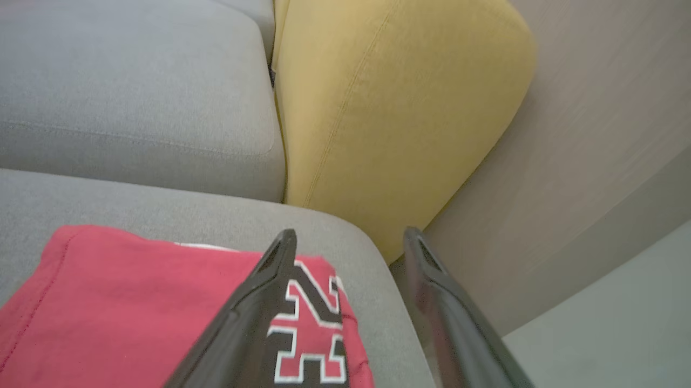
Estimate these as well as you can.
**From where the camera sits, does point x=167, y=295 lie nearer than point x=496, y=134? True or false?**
True.

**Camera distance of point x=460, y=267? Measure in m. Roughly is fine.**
0.51

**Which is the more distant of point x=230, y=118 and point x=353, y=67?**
point x=230, y=118

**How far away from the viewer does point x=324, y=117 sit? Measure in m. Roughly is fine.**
0.40

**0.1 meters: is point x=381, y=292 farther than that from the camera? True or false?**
True.

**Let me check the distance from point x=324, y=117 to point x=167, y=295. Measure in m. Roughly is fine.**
0.33

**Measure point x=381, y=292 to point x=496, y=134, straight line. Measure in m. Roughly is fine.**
0.30

